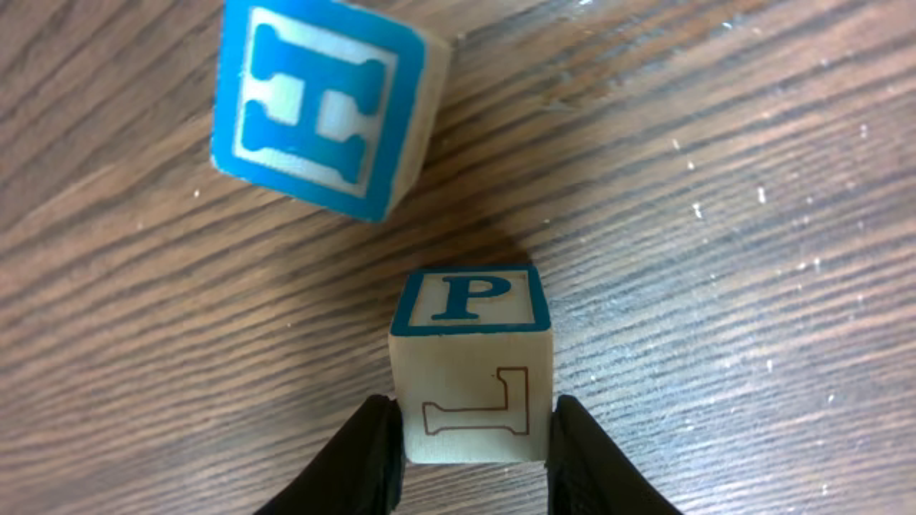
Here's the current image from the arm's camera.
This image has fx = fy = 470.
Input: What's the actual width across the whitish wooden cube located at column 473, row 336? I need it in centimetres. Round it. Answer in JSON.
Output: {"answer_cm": 3}
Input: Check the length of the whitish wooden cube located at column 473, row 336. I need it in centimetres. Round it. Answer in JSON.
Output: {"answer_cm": 4}
